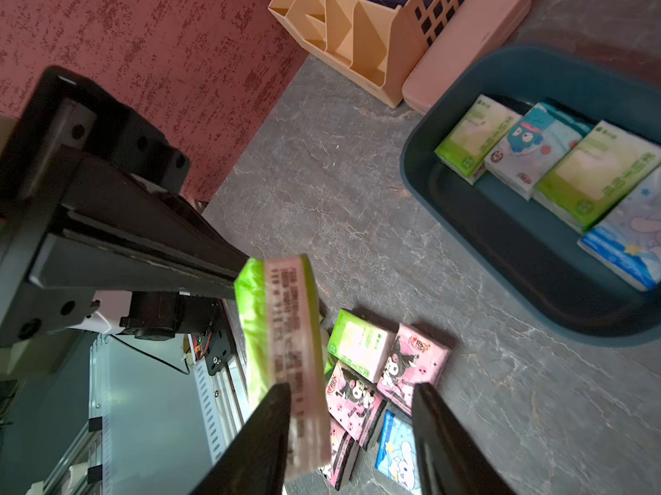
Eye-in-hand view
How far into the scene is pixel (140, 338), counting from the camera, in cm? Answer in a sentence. Looking through the camera, pixel (140, 338) is about 44.1 cm away.
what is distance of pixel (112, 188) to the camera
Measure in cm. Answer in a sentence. Pixel (112, 188) appears at a camera distance of 11.0 cm.
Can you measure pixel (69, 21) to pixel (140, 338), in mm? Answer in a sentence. As the crow flies, pixel (69, 21) to pixel (140, 338) is 466 mm.
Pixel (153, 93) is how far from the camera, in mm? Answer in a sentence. Pixel (153, 93) is at a depth of 549 mm.
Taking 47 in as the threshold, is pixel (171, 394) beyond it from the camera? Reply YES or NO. NO.
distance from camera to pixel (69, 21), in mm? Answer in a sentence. The z-distance from the camera to pixel (69, 21) is 443 mm.
